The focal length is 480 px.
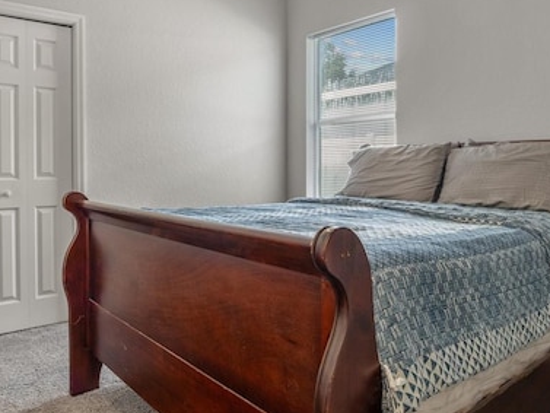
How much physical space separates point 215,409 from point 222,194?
2.52 m

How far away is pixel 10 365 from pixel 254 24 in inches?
117

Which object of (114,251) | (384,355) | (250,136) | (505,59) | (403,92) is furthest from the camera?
(250,136)

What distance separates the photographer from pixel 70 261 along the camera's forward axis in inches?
80.2

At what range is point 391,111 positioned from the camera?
11.2 feet

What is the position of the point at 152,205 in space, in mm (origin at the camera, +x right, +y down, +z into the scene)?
(-877, -14, 3387)

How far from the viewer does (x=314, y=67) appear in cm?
399

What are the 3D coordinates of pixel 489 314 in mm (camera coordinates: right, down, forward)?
(584, 292, 1392)

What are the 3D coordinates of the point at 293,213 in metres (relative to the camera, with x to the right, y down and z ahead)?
(0.08, 0.03, 2.17)

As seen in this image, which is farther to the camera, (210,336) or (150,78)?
(150,78)

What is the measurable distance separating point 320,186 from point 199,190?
1031 millimetres

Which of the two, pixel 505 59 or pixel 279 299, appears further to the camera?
pixel 505 59

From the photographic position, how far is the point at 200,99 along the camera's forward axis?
11.7 feet

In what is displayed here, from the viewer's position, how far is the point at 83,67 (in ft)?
9.73

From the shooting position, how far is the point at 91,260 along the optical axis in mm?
2054

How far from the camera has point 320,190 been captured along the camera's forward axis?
4028 millimetres

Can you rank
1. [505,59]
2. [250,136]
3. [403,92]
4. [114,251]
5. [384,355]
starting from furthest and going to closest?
[250,136] > [403,92] > [505,59] > [114,251] > [384,355]

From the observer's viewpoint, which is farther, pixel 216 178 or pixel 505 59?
pixel 216 178

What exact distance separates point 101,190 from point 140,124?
1.75ft

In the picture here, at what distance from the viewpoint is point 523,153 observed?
237 centimetres

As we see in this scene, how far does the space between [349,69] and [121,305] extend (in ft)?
8.67

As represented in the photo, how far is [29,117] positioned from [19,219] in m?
0.63

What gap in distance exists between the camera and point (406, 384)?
41.8 inches
